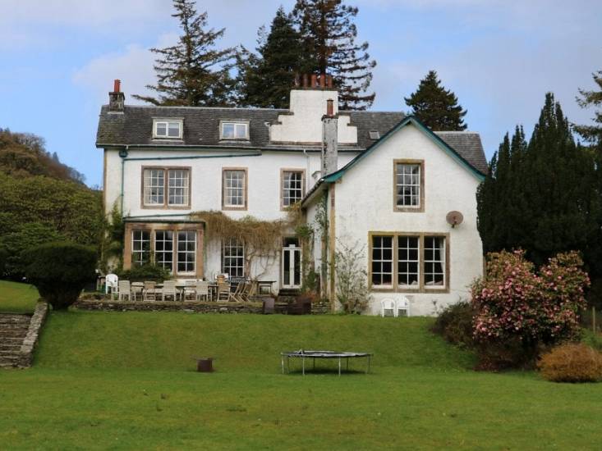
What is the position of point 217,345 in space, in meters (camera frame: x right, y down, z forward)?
(-2.17, 3.12, 23.33)

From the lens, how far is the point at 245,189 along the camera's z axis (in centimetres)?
3584

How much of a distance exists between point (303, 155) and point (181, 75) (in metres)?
20.9

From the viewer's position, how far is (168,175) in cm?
3561

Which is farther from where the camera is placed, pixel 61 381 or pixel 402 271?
pixel 402 271

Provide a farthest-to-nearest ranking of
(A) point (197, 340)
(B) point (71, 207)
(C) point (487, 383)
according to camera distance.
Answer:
(B) point (71, 207), (A) point (197, 340), (C) point (487, 383)

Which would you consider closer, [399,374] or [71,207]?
[399,374]

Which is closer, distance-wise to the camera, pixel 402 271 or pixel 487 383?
pixel 487 383

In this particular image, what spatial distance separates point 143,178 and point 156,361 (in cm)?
1470

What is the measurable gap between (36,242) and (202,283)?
1413 cm

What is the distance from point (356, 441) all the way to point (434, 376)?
28.4 ft

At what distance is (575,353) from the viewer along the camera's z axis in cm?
1913

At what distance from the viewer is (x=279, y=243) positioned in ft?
116

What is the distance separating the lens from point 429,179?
3062cm

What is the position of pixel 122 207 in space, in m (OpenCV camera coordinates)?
(-6.95, -0.69, 35.05)

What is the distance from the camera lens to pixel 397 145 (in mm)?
30571

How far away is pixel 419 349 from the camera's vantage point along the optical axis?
924 inches

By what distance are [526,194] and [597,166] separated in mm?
2355

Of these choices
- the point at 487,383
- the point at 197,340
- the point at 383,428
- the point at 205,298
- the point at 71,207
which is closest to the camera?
the point at 383,428

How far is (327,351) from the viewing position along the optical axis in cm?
2176

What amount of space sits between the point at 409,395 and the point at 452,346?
8.30m

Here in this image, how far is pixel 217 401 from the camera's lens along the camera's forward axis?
48.0ft

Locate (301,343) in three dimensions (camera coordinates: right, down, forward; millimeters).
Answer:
(21, 3102, 23738)
